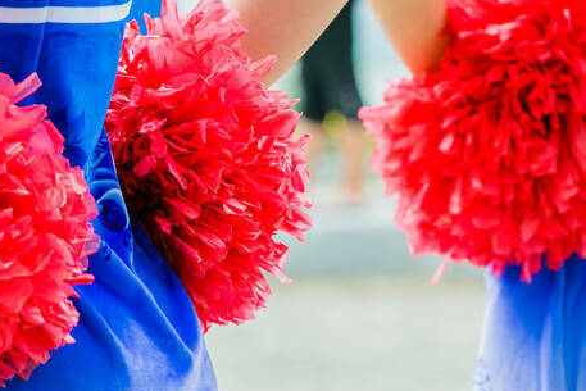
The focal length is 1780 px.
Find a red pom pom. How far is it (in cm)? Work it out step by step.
Pixel: (207, 157)
Opposite edges: (171, 0), (248, 318)
Apparent span = √((248 - 171)² + (318 - 0)²) = 327 px
Physical span ≈ 29.0 cm
Distance from the camera = focal length × physical span / apparent span = 1780 × 29.0 / 327 = 157.9 cm
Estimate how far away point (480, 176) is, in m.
1.91
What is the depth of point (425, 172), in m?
1.99
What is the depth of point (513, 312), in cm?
197.6
